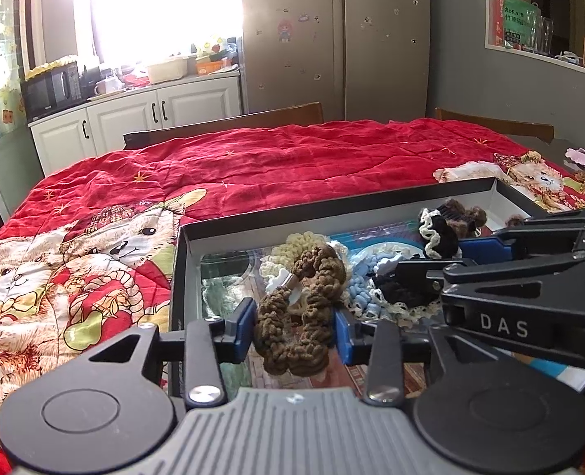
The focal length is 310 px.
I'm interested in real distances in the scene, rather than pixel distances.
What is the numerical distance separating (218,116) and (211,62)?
1.119ft

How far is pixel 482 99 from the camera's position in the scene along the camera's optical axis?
1.056 meters

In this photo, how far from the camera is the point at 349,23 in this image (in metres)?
1.091

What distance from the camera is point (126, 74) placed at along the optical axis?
150.2cm

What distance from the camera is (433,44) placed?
123.0cm

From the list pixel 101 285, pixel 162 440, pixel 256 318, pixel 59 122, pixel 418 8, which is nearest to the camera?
pixel 162 440

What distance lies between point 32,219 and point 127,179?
0.518ft

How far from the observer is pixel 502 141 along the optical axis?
478mm

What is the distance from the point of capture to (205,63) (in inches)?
59.59

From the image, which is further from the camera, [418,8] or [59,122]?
[59,122]

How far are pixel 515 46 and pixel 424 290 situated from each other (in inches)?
50.37

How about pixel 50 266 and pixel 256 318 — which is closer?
pixel 256 318

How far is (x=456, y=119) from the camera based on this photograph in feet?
2.169

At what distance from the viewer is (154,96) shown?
141.8 cm

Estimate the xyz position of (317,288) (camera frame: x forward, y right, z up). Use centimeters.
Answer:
(14.9, 1.2, -2.5)

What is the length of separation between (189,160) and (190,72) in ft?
4.888

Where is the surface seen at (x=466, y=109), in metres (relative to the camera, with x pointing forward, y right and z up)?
(1.167, 0.806, 0.593)

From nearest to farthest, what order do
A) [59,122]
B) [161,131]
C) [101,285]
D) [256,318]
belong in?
[256,318] → [101,285] → [161,131] → [59,122]

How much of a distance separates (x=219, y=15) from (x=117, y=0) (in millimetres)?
763

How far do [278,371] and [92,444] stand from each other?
0.100 meters

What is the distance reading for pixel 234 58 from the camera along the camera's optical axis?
152.0 cm

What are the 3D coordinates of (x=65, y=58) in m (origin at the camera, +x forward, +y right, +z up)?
(1.215, -1.360, 1.055)

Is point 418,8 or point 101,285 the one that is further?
point 418,8
